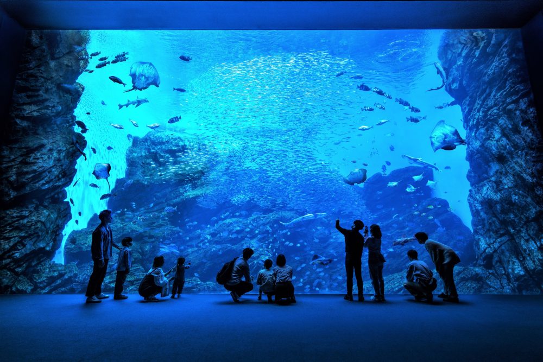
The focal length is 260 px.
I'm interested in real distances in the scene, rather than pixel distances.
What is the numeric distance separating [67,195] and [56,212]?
963 millimetres

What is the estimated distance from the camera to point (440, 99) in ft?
75.6

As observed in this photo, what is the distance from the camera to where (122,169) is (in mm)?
17922

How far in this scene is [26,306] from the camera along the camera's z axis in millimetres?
4188

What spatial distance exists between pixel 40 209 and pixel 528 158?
1526cm

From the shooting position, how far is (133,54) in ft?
52.3

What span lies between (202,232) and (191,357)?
16.5 m

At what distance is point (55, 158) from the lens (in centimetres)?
848

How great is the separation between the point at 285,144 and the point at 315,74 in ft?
17.9

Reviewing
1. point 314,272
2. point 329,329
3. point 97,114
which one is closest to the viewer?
point 329,329

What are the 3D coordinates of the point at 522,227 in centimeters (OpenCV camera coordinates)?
(799, 149, 818)

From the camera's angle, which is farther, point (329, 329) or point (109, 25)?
point (109, 25)

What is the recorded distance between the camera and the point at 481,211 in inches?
415

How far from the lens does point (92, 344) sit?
2.25 m

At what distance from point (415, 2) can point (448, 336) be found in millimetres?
7172

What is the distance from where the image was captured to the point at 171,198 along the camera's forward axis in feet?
57.4

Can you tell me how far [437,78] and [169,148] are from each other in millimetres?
19399

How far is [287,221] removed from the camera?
1778 centimetres

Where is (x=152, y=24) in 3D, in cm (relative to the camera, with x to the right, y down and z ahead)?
(-330, -435, 713)

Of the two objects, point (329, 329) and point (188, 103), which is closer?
point (329, 329)

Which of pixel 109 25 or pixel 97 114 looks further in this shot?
pixel 97 114

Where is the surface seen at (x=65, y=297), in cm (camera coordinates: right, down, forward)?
(-434, 245, 542)

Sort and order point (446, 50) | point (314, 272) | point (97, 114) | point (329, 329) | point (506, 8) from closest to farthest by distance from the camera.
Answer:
point (329, 329), point (506, 8), point (446, 50), point (314, 272), point (97, 114)
